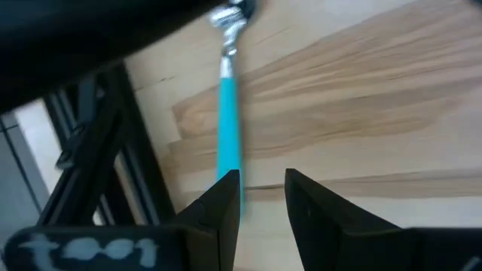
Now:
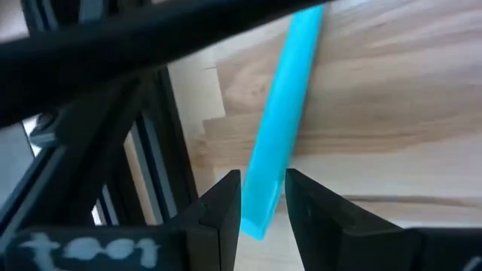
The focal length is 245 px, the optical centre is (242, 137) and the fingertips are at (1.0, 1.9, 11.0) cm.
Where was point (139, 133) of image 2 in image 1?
[124, 156]
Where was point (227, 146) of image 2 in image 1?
[186, 160]
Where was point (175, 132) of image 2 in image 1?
[148, 153]
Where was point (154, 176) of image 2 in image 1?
[136, 184]
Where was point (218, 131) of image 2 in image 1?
[178, 150]
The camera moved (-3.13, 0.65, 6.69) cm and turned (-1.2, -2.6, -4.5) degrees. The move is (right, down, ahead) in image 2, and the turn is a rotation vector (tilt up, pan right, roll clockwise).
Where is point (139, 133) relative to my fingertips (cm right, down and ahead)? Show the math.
Match in image 1: (124, 156)
Lens distortion: small
With the camera's turn undone = (124, 156) rotated by (1.2, 2.6, 4.5) degrees = (137, 142)
Shift in y = 142 - 133 = 9 px, too small to triangulate
Estimated depth ≈ 14.2 cm
Right of the camera = (x - centre x) · depth / focal length = (139 - 242) · 14.2 / 245 = -6.0 cm
Down from the camera = (y - centre y) · depth / focal length = (133 - 137) · 14.2 / 245 = -0.2 cm
From the fingertips = (right, down, depth) - fingertips = (-6.0, -0.2, 14.2) - (1.0, 1.9, 11.0) = (-7.0, -2.1, 3.2) cm
Would closing now pinch that exact spot? no
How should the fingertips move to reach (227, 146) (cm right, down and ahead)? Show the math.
Match in image 1: (186, 160)
Lens distortion: small
With the camera's turn undone = (186, 160) rotated by (1.2, 2.6, 4.5) degrees = (196, 151)
Shift in x = 196 - 227 = -31 px
Pixels from centre = 196 - 242 = -46 px
Depth = (focal length · move right - pixels from centre · move ahead) / shift = (245 · (-3.13) - (-46) · 6.69) / (-31) = (-766.85 - (-307.74)) / (-31) = -459.11 / (-31) = 14.8 cm
Right of the camera = (x - centre x) · depth / focal length = (227 - 242) · 14.8 / 245 = -0.9 cm
Down from the camera = (y - centre y) · depth / focal length = (146 - 137) · 14.8 / 245 = 0.5 cm
From the fingertips = (right, down, depth) - fingertips = (-0.9, 0.5, 14.8) - (1.0, 1.9, 11.0) = (-1.9, -1.4, 3.8) cm
Would closing now pinch that exact spot? no
